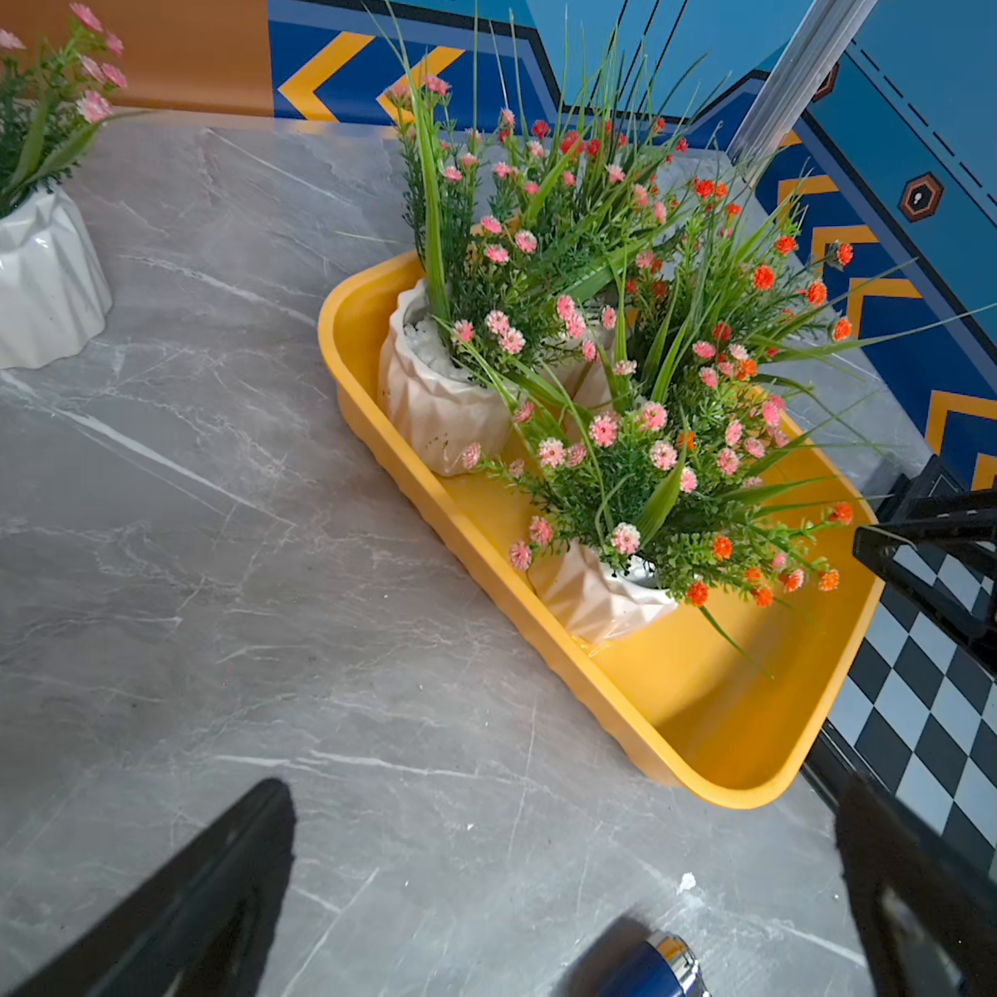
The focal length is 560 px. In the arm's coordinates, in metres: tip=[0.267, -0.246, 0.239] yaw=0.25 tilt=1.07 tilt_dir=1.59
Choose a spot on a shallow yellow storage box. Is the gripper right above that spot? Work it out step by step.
Shallow yellow storage box: at (711, 718)
Going straight down, the gripper lands at: (394, 840)
Gap right in the image ≈ 0.187 m
Gap up in the image ≈ 0.064 m
Image right, in the arm's axes = (cos(yaw), sin(yaw)) = (cos(0.25), sin(0.25)) = (0.969, 0.247)
Image up, in the arm's axes = (-sin(yaw), cos(yaw)) = (-0.247, 0.969)
Move = gap right × image right + gap up × image up = 0.187 × (0.969, 0.247) + 0.064 × (-0.247, 0.969) = (0.165, 0.108) m
New position = tip + move = (0.267, -0.246) + (0.165, 0.108) = (0.432, -0.138) m
Distance to move = √(0.165² + 0.108²) = 0.197 m
Lined up (within 0.02 m)? 0.197 ≥ 0.02, so no
